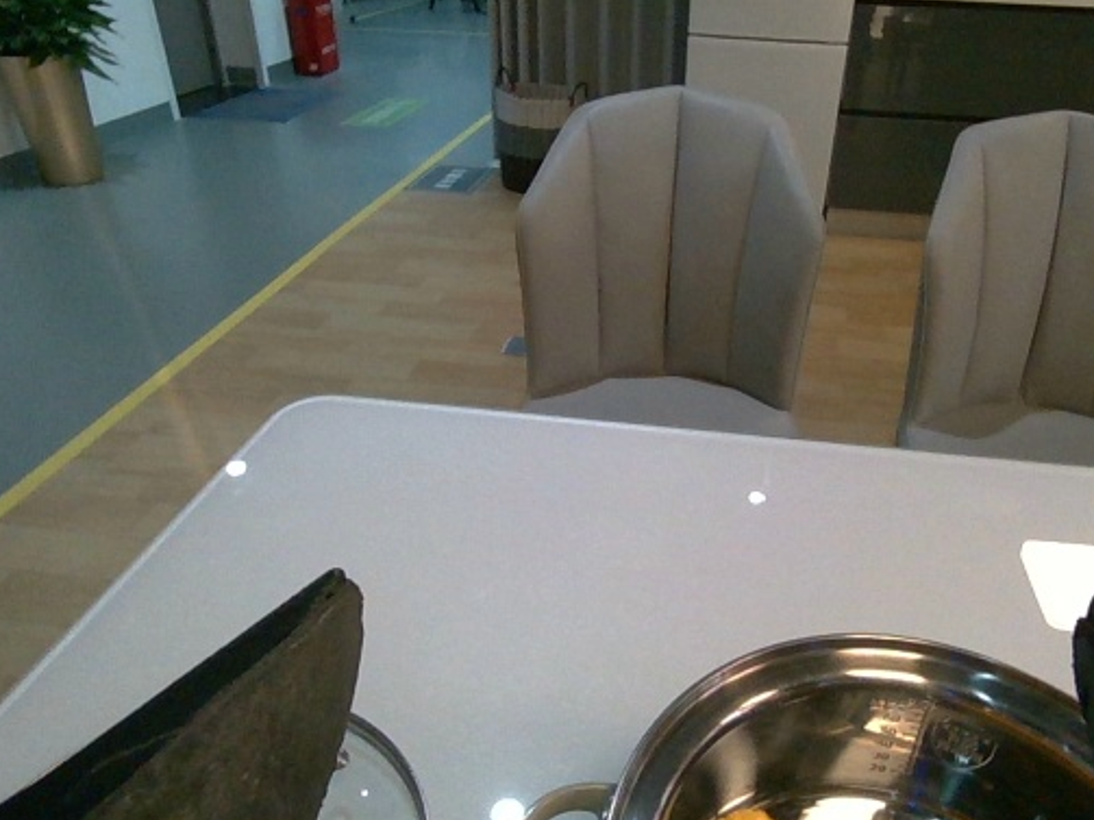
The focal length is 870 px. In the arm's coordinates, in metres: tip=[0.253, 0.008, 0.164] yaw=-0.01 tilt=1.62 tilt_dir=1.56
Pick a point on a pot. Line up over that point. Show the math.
Pot: at (925, 773)
Going straight down, the gripper lands: below the image
Offset right in the image ≈ 0.128 m
Offset up in the image ≈ 0.191 m
Image right, in the arm's axes = (cos(yaw), sin(yaw)) = (cos(-0.01), sin(-0.01)) = (1.000, -0.010)
Image up, in the arm's axes = (-sin(yaw), cos(yaw)) = (0.010, 1.000)
Move = offset right * image right + offset up * image up = 0.128 * (1.000, -0.010) + 0.191 * (0.010, 1.000) = (0.130, 0.190) m
New position = tip + move = (0.253, 0.008) + (0.130, 0.190) = (0.383, 0.198) m
Distance to move = sqrt(0.130^2 + 0.190^2) = 0.230 m
Lined up already (within 0.02 m)? 0.230 >= 0.02, so no
